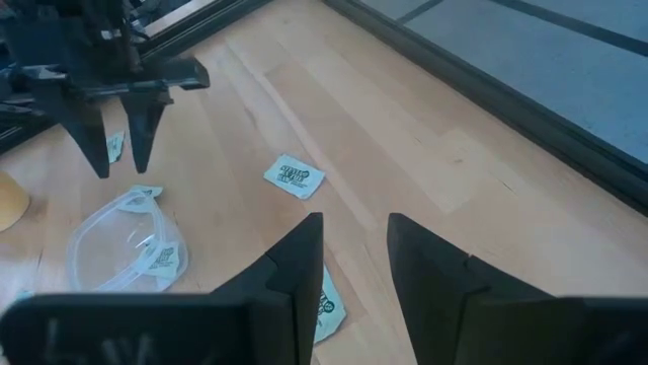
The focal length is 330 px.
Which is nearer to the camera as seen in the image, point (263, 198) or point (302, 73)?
point (263, 198)

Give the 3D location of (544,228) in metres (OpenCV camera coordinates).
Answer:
(0.158, 0.033, 0.234)

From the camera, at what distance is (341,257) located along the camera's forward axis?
0.267 m

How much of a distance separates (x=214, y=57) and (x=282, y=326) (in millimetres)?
563

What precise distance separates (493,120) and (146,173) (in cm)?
39.6

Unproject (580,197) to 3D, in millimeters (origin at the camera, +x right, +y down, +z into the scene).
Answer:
(189, 11, 240)

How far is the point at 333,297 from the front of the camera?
247mm

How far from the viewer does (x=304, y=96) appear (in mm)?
405

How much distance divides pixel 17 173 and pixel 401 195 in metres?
0.579

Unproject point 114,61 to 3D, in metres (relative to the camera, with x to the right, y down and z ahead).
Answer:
(-0.180, -0.104, 0.280)

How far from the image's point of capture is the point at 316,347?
23.0cm

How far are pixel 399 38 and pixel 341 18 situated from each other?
0.133 m

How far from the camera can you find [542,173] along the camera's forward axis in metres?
0.258

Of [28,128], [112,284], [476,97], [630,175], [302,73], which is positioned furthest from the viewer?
[28,128]

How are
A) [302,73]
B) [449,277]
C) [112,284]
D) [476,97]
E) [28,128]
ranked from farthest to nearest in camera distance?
[28,128] → [302,73] → [476,97] → [112,284] → [449,277]

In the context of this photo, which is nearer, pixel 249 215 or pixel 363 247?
pixel 363 247

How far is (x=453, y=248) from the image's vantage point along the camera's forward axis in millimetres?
78

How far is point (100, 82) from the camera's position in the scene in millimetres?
286

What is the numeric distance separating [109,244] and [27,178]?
295 millimetres

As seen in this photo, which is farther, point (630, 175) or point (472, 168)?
point (472, 168)

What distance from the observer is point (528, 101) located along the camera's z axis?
276 millimetres

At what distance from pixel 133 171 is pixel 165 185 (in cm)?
6.9

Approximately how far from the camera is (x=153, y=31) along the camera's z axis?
2.023 ft
